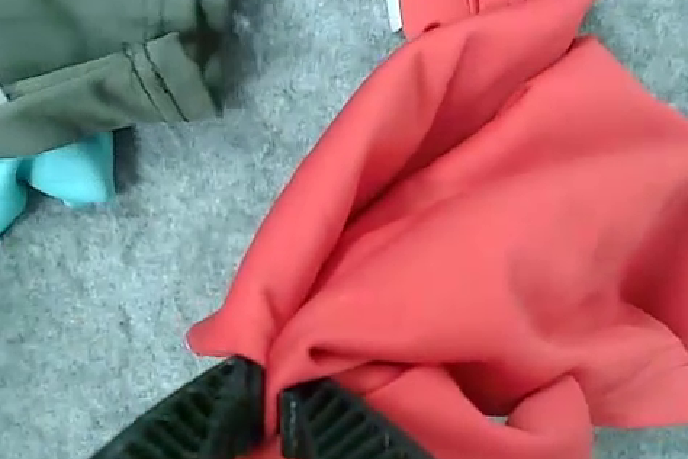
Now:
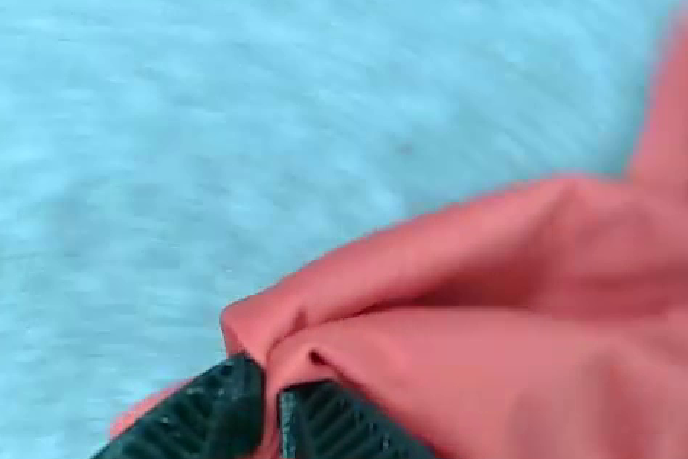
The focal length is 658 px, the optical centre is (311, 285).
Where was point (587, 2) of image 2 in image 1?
out of view
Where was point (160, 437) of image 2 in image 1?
on the gripper
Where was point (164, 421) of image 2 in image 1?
on the gripper
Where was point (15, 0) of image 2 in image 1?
out of view
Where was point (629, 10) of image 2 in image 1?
out of view
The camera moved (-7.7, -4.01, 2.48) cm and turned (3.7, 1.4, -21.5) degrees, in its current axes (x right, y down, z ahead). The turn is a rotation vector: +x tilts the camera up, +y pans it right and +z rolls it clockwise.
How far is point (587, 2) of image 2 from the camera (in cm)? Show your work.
Match in image 1: out of view, so can't triangulate
Estimated depth: about 24.0 cm
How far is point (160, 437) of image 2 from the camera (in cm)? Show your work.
Match in image 1: it moves with the camera, so can't triangulate
Estimated depth: about 10.6 cm
